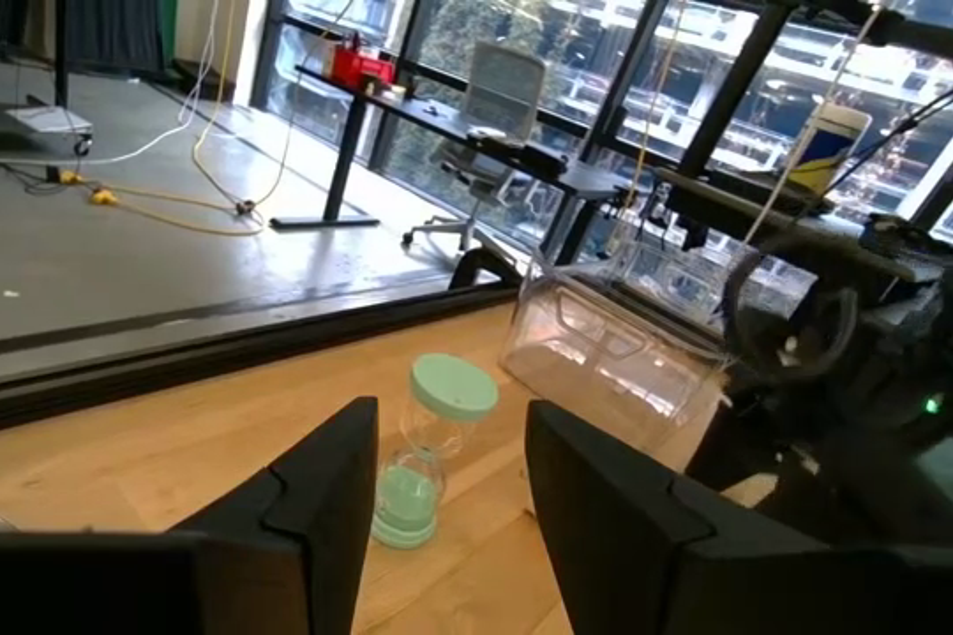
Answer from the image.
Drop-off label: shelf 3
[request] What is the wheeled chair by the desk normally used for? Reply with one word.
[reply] Sitting
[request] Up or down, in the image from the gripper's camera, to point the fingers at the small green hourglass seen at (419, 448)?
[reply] Down.
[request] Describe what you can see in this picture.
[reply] Two dark gripper fingers point toward a green-capped hourglass on a wooden surface, with a clear plastic bin beside it and a desk, an office chair and large windows behind.
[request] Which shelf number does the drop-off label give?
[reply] The label gives shelf 3.
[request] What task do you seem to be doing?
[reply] I seem to be reaching to pick up the hourglass.
